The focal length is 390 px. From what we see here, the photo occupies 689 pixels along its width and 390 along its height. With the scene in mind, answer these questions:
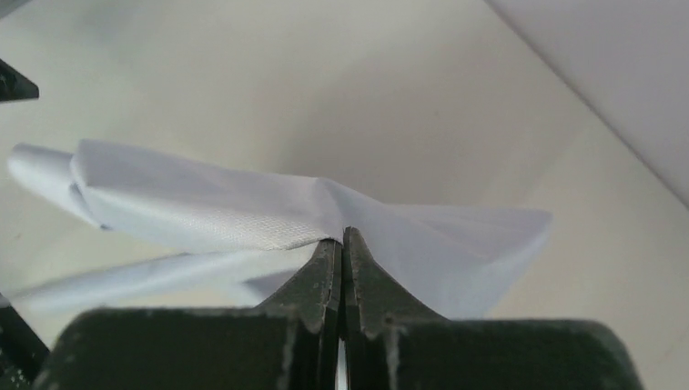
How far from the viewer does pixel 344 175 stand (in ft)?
1.620

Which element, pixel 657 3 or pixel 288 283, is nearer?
pixel 288 283

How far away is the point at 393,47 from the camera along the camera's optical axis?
0.529 m

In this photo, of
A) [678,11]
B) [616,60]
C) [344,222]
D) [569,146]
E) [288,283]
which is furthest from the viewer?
[569,146]

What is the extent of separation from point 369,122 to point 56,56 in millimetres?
396

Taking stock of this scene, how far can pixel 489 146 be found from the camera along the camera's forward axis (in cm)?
52.1

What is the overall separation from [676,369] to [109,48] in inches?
32.63

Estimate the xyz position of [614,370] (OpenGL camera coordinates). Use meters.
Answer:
(0.021, -0.014, -0.030)

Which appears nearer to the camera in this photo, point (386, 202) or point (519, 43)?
point (386, 202)

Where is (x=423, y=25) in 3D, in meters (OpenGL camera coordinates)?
(0.110, 0.235, -0.539)

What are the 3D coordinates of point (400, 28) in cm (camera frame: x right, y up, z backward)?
(7.6, 22.9, -53.4)

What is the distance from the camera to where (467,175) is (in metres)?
0.511

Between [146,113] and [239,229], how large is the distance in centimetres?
40.8

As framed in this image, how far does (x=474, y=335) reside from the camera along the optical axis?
32 mm

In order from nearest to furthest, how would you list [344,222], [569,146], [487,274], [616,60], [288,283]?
[288,283] → [344,222] → [487,274] → [616,60] → [569,146]

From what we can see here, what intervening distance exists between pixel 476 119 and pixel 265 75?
0.285 meters

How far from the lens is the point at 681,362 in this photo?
501 mm

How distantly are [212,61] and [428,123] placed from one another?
29.0cm

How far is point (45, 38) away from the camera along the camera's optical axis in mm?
481

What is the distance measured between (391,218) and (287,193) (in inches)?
1.96

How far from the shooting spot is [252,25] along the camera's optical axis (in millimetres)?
513

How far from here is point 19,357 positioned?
0.426m
